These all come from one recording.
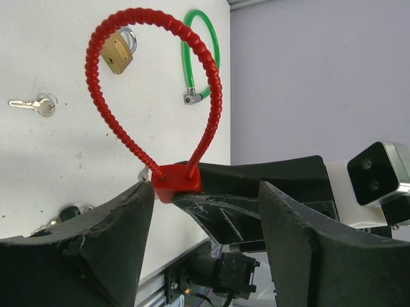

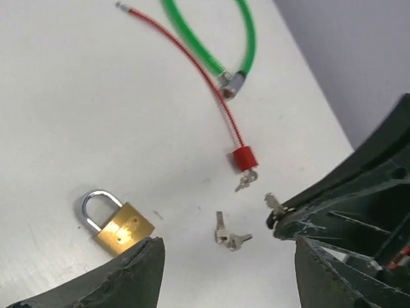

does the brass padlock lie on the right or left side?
left
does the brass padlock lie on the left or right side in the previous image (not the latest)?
left
